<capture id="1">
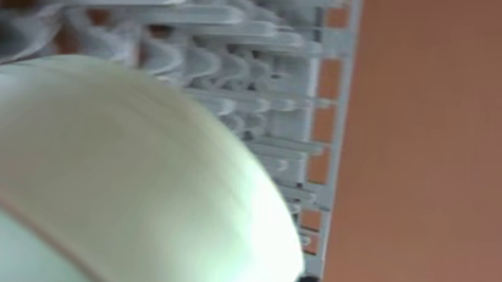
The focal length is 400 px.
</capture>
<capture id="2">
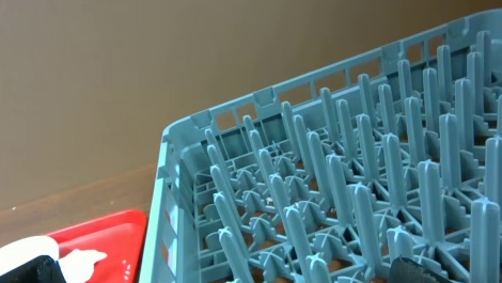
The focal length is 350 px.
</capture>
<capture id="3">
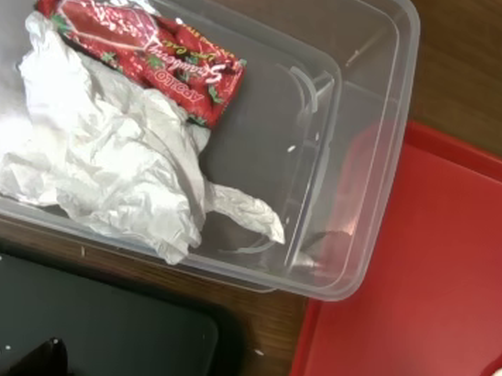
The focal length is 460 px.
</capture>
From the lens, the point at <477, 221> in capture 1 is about 497 mm away.
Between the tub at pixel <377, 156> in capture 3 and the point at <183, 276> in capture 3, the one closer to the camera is the tub at pixel <377, 156> in capture 3.
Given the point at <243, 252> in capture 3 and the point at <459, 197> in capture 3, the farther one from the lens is the point at <459, 197> in capture 3.
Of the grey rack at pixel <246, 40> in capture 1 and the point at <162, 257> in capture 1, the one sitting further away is the grey rack at pixel <246, 40> in capture 1.
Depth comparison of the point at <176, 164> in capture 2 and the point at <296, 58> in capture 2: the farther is the point at <296, 58> in capture 2.
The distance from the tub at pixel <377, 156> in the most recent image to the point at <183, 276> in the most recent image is 152 mm.
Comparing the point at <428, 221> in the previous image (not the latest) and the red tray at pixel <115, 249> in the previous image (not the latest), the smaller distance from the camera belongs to the point at <428, 221> in the previous image (not the latest).
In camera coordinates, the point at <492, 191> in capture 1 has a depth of 489 mm.
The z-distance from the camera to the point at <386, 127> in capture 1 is 528 mm.
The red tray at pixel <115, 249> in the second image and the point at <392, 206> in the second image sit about 325 mm from each other.
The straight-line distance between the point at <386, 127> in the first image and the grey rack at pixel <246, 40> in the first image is 252 mm.
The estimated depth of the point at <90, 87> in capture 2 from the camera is 571 mm.
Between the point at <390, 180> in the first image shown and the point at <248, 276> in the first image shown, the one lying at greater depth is the point at <390, 180> in the first image shown.
